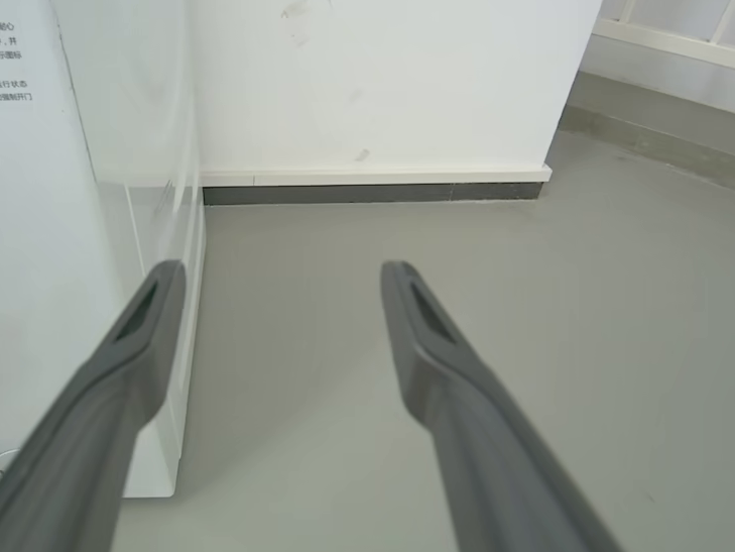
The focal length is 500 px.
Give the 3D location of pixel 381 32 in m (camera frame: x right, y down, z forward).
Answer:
(0.022, -0.396, 0.805)

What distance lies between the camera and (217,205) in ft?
3.210

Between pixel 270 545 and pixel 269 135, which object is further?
pixel 269 135

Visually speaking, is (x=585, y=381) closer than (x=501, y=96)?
Yes

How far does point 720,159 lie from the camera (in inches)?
48.18

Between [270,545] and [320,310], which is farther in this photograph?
[320,310]

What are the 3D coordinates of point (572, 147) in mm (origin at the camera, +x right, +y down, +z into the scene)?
(487, -314, 1295)

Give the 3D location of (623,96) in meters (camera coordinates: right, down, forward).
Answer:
(0.670, -0.480, 1.425)

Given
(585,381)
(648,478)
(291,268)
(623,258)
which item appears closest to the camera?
(648,478)

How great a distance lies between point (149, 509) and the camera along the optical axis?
0.532 m

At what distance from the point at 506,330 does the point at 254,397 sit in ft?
1.300

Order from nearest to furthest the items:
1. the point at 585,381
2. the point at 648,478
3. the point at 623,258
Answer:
the point at 648,478 → the point at 585,381 → the point at 623,258

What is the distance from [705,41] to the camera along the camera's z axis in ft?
4.216

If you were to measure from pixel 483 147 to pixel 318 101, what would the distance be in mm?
332

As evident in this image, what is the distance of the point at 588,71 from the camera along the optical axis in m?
1.505

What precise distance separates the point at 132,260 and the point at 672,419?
708mm

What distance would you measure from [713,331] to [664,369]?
138 millimetres

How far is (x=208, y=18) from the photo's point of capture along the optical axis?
0.734m

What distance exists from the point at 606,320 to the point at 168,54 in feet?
2.439

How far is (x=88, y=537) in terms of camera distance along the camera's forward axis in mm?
62

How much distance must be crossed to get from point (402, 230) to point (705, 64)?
0.991 metres

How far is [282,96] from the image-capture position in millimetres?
844

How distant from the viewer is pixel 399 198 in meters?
1.031
